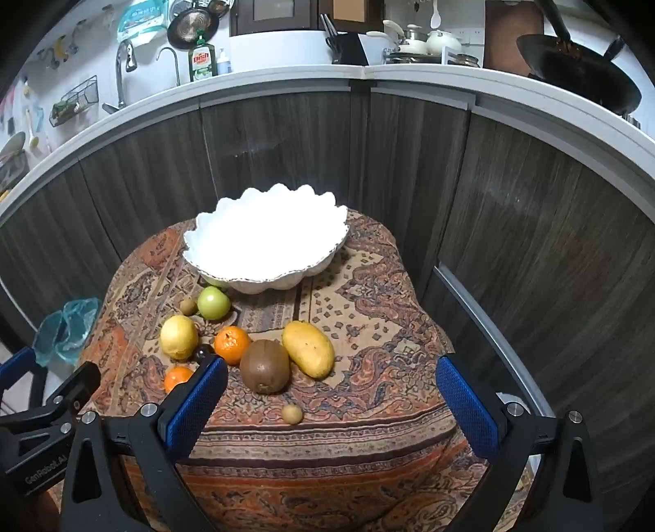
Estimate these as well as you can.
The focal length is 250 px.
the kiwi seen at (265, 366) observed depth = 24.0 centimeters.
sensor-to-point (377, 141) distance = 58.3 centimeters.
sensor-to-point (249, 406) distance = 24.9 centimeters.
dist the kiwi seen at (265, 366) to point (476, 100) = 46.8 centimeters.
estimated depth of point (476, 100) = 26.5 centimeters.
